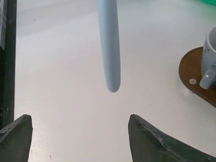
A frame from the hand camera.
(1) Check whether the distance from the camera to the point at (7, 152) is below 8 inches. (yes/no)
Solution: yes
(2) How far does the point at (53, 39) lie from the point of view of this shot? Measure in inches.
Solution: Its depth is about 21.1 inches.
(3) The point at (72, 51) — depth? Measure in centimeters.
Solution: 50.9 centimeters.
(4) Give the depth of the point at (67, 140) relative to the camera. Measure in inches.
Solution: I'd estimate 15.8 inches.
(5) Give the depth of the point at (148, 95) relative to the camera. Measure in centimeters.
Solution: About 43.1 centimeters from the camera.
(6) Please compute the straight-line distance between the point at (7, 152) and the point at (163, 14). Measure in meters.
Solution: approx 0.503 meters
